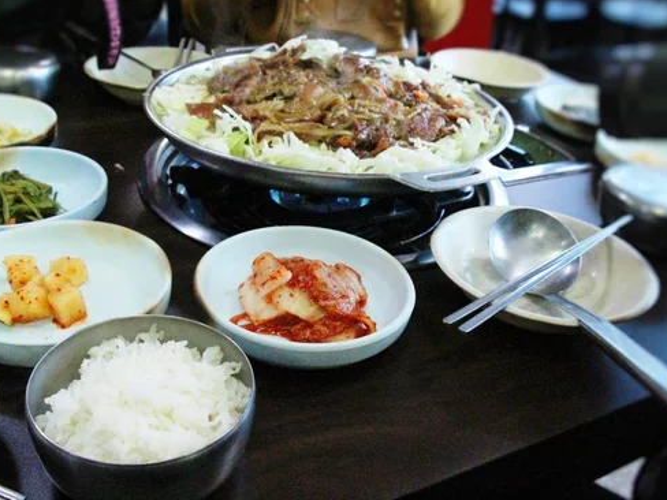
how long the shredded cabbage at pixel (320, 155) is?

Approximately 24.9 centimetres.

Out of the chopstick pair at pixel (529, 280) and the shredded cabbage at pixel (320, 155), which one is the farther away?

The shredded cabbage.

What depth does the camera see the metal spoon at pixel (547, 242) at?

Approximately 61.6 centimetres.

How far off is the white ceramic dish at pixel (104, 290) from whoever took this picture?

Approximately 59.4 centimetres.

